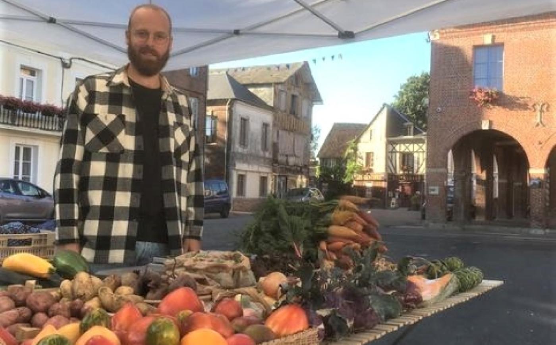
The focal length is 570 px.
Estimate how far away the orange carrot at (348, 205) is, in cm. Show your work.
Edges: (338, 202), (358, 208)
Actual size ~ 14.3 cm
Apparent size = sqrt((358 - 338)**2 + (208 - 202)**2) = 21 px
Depth = focal length * actual size / apparent size = 570 * 14.3 / 21 = 388.1 cm
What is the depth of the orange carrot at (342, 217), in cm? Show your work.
Edges: (330, 217), (353, 217)
Actual size ~ 14.7 cm
Apparent size = 353 - 330 = 23 px
Depth = focal length * actual size / apparent size = 570 * 14.7 / 23 = 364.3 cm
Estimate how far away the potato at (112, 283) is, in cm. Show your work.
Edges: (103, 282), (120, 282)
Actual size ~ 6.8 cm
Apparent size = 120 - 103 = 17 px
Depth = focal length * actual size / apparent size = 570 * 6.8 / 17 = 228.0 cm
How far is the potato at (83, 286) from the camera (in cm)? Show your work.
Edges: (83, 272), (83, 299)
Actual size ~ 10.2 cm
Apparent size = 299 - 272 = 27 px
Depth = focal length * actual size / apparent size = 570 * 10.2 / 27 = 215.3 cm
